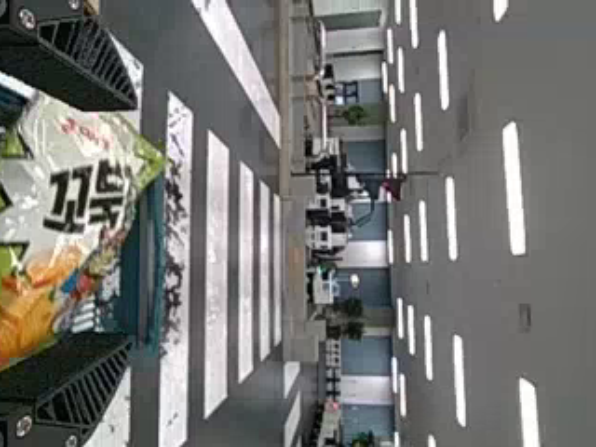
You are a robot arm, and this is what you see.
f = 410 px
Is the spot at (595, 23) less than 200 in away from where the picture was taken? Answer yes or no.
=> Yes
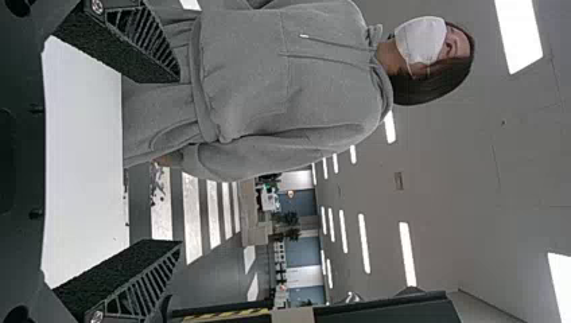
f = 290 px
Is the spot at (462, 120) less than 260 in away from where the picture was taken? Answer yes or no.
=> Yes
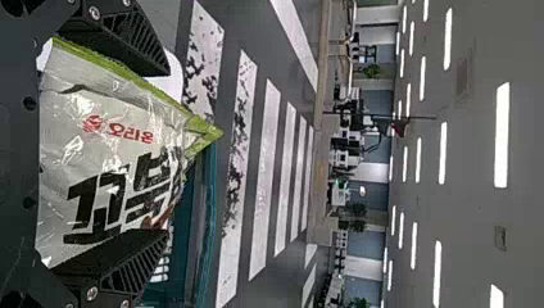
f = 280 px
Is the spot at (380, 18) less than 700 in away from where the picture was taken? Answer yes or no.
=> Yes
